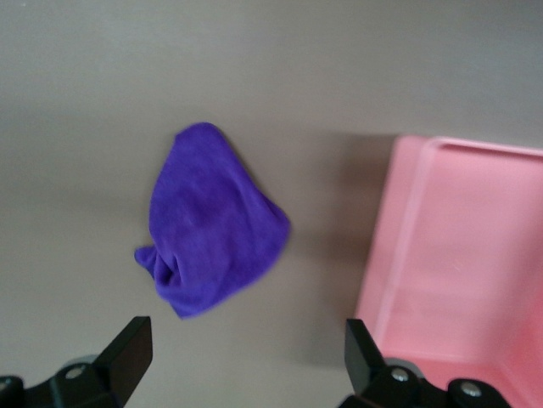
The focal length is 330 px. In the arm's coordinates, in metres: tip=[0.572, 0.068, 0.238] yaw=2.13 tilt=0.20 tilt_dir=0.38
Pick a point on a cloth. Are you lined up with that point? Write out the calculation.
Cloth: pixel (219, 234)
Spot straight below the gripper: (269, 194)
Gap right in the image: about -0.057 m
Gap up in the image: about -0.041 m
Image right, in the arm's axes = (cos(yaw), sin(yaw)) = (cos(2.13), sin(2.13)) = (-0.531, 0.848)
Image up, in the arm's axes = (-sin(yaw), cos(yaw)) = (-0.848, -0.531)
Move = gap right * image right + gap up * image up = -0.057 * (-0.531, 0.848) + (-0.041) * (-0.848, -0.531) = (0.065, -0.027) m
New position = tip + move = (0.572, 0.068) + (0.065, -0.027) = (0.637, 0.041) m
Length of the move = sqrt(0.065^2 + (-0.027)^2) = 0.070 m
Lined up (within 0.02 m)? 0.070 >= 0.02, so no
